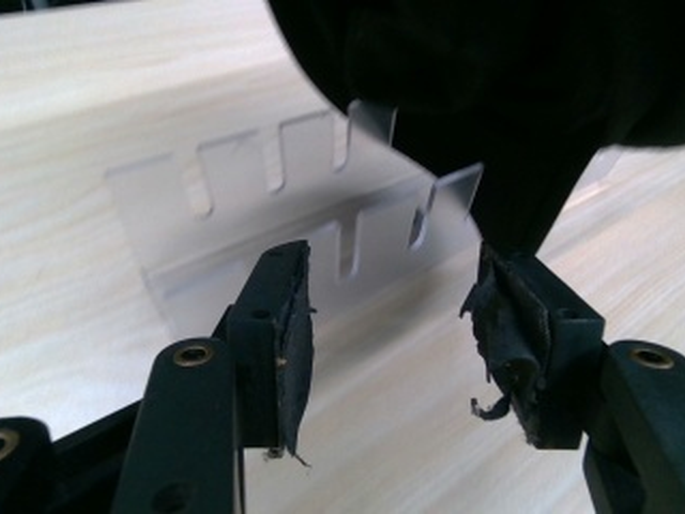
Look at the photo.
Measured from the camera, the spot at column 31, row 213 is 25.8 centimeters away.
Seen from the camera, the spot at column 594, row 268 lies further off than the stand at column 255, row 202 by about 3.7 centimeters.
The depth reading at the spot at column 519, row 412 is 8.4 centimeters.
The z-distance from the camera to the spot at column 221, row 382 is 6.5 centimeters.
